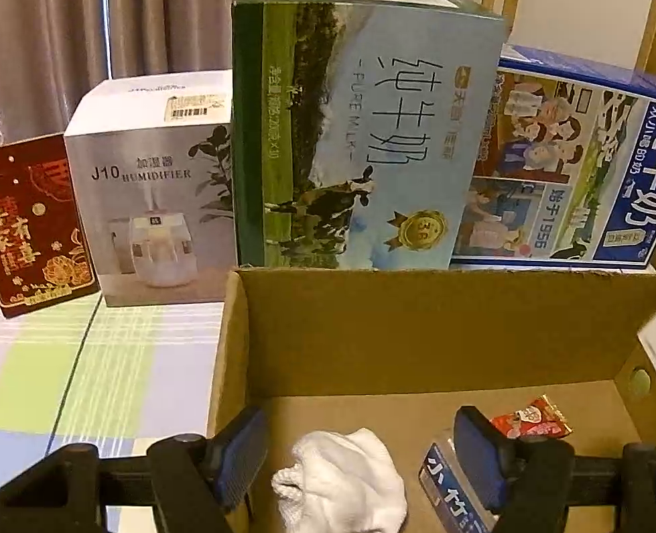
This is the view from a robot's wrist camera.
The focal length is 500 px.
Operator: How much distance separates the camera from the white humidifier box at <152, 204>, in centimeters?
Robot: 39.2 cm
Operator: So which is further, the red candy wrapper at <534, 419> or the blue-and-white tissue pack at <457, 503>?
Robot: the red candy wrapper
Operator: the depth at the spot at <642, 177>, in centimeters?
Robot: 46.5 cm
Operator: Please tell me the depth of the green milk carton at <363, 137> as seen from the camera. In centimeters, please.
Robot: 38.4 cm
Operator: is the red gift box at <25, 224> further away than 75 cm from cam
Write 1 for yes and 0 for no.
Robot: 0
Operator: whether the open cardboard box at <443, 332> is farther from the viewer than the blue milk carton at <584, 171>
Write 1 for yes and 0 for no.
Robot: 0
